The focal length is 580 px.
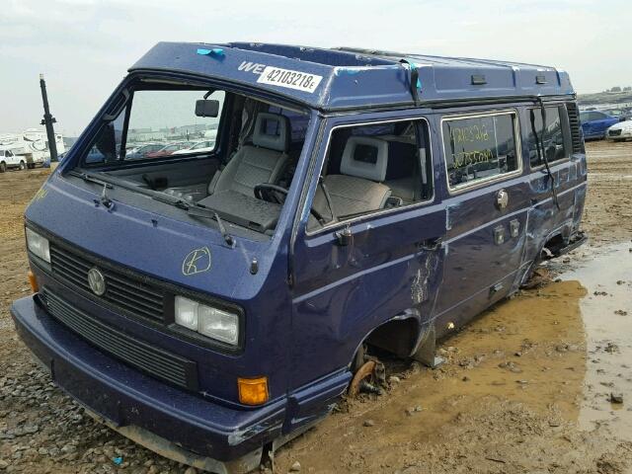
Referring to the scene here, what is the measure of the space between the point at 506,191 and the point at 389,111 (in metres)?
1.65

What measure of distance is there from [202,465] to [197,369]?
483 mm

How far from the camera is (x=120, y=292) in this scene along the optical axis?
9.95ft

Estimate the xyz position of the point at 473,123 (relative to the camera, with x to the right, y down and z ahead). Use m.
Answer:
(1.14, -0.82, 4.25)

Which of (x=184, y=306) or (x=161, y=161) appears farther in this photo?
(x=161, y=161)

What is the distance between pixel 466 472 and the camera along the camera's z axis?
3.25 metres

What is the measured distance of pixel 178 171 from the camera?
471cm

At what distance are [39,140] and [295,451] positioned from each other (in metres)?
37.5

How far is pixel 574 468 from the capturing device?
10.8ft

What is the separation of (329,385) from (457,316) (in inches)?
67.0

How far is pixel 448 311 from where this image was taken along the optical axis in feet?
14.0

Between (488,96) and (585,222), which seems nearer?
(488,96)

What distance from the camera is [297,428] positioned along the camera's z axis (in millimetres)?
3061

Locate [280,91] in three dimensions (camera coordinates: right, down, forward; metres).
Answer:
(-0.19, -0.78, 3.12)

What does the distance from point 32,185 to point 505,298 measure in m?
18.5

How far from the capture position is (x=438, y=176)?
149 inches

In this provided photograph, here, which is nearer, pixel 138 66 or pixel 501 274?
pixel 138 66

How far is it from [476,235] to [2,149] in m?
31.6

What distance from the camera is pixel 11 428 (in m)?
3.60

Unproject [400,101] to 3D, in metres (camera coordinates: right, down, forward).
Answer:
(0.50, -0.80, 3.46)

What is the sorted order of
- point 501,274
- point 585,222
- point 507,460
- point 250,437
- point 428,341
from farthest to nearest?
point 585,222 → point 501,274 → point 428,341 → point 507,460 → point 250,437

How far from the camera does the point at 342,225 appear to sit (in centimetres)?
308

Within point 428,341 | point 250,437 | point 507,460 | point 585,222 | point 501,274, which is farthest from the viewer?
point 585,222
